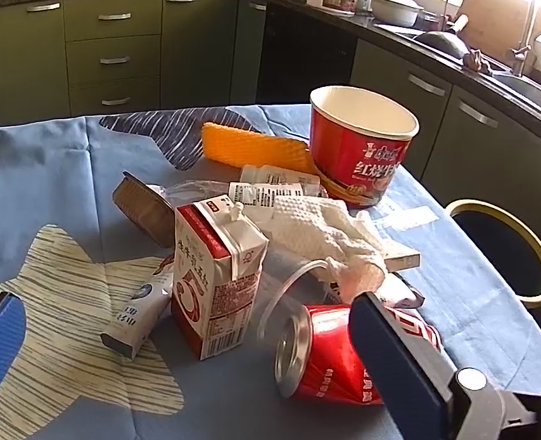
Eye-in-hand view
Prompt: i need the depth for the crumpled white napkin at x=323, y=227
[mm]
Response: ~311mm

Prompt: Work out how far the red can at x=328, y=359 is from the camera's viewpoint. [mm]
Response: ~235mm

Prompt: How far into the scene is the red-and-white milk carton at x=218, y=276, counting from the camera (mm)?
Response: ~219mm

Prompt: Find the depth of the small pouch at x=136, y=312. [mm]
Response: ~268mm

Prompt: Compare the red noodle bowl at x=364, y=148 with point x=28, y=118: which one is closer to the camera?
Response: The red noodle bowl at x=364, y=148

